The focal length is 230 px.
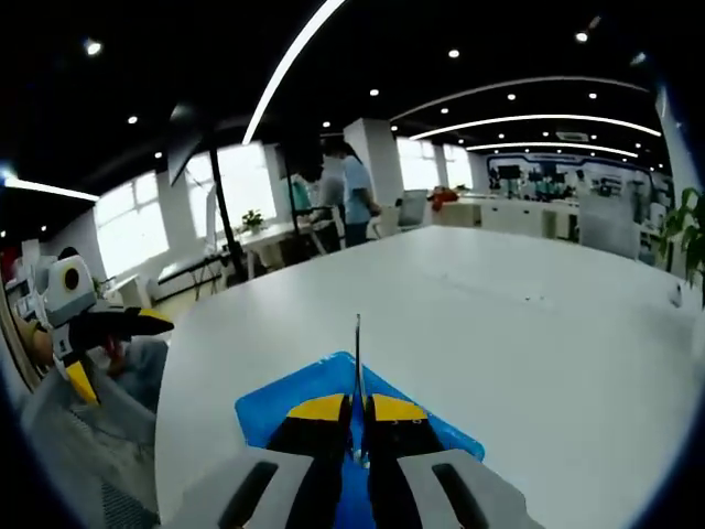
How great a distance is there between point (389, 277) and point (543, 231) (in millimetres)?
2328

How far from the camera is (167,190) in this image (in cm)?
290.8

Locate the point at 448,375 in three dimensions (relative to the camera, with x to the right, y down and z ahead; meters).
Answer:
(0.105, 0.106, 0.233)

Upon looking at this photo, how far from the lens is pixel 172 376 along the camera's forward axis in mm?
272

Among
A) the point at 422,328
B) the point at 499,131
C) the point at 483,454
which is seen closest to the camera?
the point at 483,454

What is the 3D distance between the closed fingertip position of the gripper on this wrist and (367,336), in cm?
21.1

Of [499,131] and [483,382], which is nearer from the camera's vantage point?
[483,382]

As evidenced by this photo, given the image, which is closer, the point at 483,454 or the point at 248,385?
the point at 483,454

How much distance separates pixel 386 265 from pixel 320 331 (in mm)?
328

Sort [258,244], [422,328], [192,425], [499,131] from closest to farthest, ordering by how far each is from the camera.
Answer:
[192,425]
[422,328]
[258,244]
[499,131]

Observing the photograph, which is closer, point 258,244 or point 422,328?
point 422,328

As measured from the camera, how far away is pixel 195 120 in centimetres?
50.8

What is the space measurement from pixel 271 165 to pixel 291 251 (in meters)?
2.35

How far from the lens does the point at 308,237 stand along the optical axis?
2388 mm

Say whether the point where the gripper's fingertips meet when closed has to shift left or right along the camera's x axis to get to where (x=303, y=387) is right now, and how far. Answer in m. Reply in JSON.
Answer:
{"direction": "left", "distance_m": 0.055}

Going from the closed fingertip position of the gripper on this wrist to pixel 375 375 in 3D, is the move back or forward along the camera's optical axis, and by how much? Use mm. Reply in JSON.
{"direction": "forward", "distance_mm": 60}

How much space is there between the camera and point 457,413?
0.18 m

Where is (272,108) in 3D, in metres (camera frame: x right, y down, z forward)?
(-1.299, -2.695, 2.718)

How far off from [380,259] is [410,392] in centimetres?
50.1

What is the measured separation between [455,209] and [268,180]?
131.03 inches

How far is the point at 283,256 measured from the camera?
273.0 cm

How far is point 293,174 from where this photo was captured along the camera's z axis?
1.70 metres

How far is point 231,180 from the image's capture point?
11.516 feet

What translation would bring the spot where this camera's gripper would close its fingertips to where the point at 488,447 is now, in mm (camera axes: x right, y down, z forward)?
(109, 81, 11)

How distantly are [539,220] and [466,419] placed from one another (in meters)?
2.48

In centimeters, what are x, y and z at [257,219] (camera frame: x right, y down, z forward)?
(-129.7, -80.6, 279.1)

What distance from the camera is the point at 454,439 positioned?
116 millimetres
